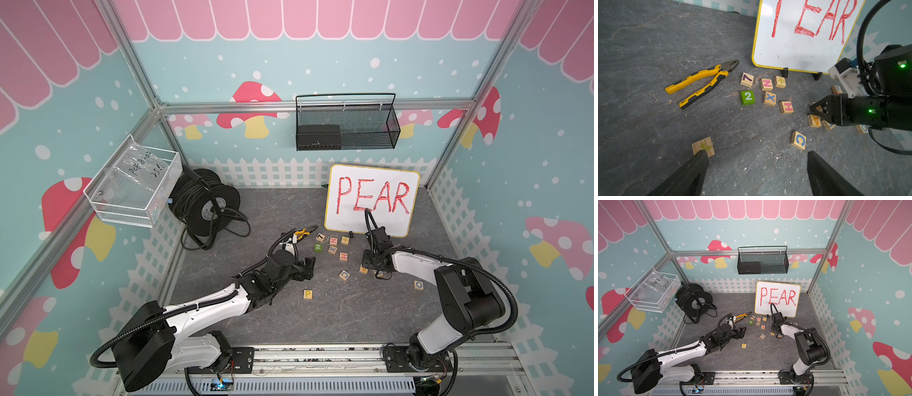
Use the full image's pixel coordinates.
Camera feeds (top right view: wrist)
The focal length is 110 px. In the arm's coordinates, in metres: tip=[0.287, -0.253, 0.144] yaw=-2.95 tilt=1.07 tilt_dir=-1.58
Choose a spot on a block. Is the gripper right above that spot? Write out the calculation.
Block: pixel (814, 121)
Spot straight below the gripper: (731, 163)
Gap right in the image ≈ 0.210 m
Gap up in the image ≈ 0.096 m
Image right, in the arm's axes = (cos(yaw), sin(yaw)) = (cos(-2.95), sin(-2.95)) = (-0.982, -0.190)
Image up, in the arm's axes = (-sin(yaw), cos(yaw)) = (0.190, -0.982)
Move = gap right × image right + gap up × image up = 0.210 × (-0.982, -0.190) + 0.096 × (0.190, -0.982) = (-0.188, -0.134) m
Goal = tip + move = (0.287, -0.253) + (-0.188, -0.134) = (0.099, -0.387) m
Distance to move = √((-0.188)² + (-0.134)²) = 0.231 m
Lined up (within 0.02 m)? 0.231 ≥ 0.02, so no
